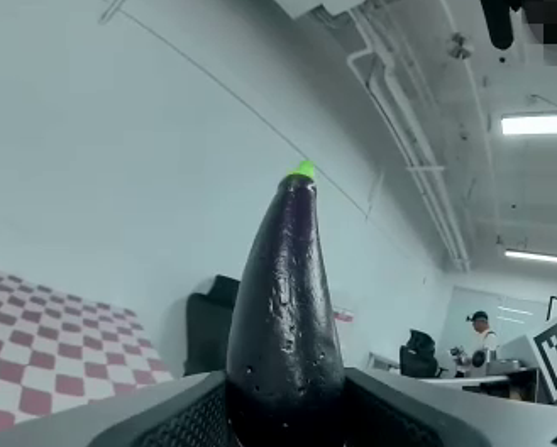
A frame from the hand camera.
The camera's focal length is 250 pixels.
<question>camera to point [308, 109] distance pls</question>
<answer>192.9 cm</answer>
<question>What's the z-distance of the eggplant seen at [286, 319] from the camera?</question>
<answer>10.0 cm</answer>
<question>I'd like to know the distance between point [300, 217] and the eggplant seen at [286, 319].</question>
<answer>5.5 cm</answer>
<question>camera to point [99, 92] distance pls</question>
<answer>101.4 cm</answer>
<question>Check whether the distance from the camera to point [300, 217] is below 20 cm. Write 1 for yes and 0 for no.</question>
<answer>1</answer>
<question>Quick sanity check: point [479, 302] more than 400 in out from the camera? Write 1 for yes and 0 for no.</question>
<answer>0</answer>
